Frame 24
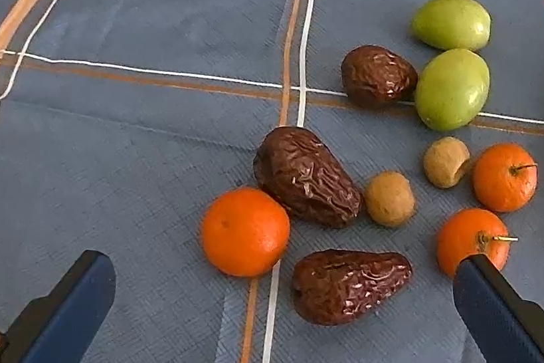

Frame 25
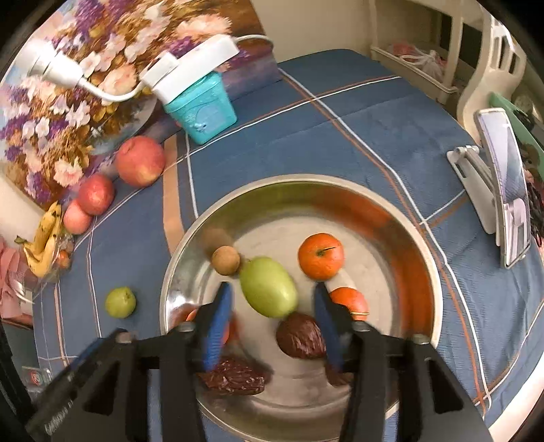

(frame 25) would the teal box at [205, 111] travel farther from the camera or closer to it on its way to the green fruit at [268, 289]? closer
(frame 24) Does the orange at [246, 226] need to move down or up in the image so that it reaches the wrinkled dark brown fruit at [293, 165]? up
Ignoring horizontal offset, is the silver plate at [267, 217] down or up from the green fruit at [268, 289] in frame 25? up
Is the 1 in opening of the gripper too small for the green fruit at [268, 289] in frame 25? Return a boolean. true
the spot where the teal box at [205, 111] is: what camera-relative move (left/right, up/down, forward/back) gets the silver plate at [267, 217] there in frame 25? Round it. left: 3 in; up: 6 in; forward: 1 in
